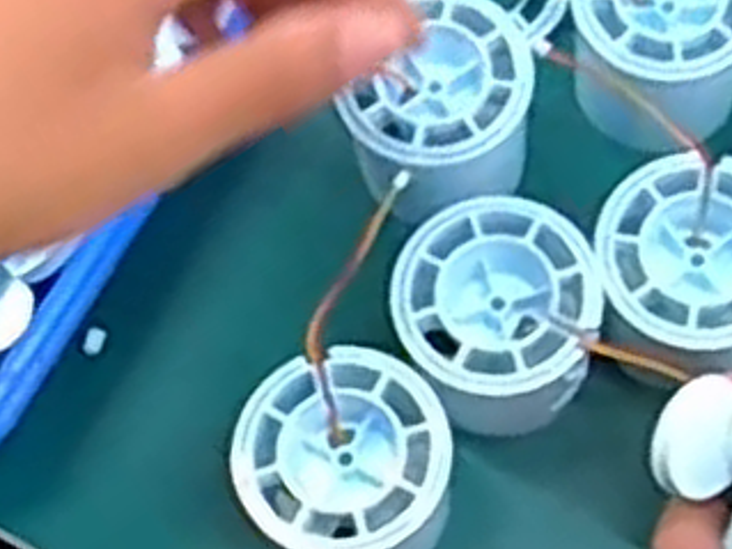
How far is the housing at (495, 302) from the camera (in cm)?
42.9
